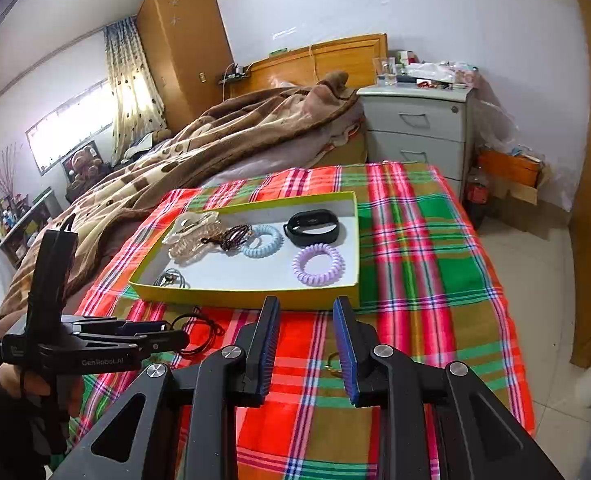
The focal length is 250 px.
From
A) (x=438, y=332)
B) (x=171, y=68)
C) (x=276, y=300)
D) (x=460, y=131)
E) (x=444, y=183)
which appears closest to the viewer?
(x=276, y=300)

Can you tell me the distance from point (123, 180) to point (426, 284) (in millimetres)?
1304

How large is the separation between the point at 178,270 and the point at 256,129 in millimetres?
578

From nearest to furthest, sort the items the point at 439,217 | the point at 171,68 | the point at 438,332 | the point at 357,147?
the point at 438,332
the point at 439,217
the point at 357,147
the point at 171,68

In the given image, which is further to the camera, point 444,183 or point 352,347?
point 444,183

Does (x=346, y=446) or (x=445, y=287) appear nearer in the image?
(x=346, y=446)

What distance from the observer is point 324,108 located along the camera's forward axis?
82.7cm

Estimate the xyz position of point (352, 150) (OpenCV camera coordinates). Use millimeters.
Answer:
(220, -347, 913)

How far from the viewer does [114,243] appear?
0.530m

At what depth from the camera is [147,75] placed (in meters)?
1.834

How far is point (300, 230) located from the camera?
318mm

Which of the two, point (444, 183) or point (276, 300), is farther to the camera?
point (444, 183)

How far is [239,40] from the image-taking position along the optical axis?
160.9 centimetres

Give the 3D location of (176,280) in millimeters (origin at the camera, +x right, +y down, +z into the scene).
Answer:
(-156, 53, 299)

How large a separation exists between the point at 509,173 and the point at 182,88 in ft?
7.389

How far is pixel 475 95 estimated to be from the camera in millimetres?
712

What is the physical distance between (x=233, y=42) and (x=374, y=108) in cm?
176.8

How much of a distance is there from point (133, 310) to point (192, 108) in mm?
2018

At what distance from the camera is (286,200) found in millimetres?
331

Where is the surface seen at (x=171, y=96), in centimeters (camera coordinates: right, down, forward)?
(-116.2, -132.7, 184.3)

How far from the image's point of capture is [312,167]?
0.821 m

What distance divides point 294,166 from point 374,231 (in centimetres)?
52.1

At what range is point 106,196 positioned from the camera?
998 millimetres
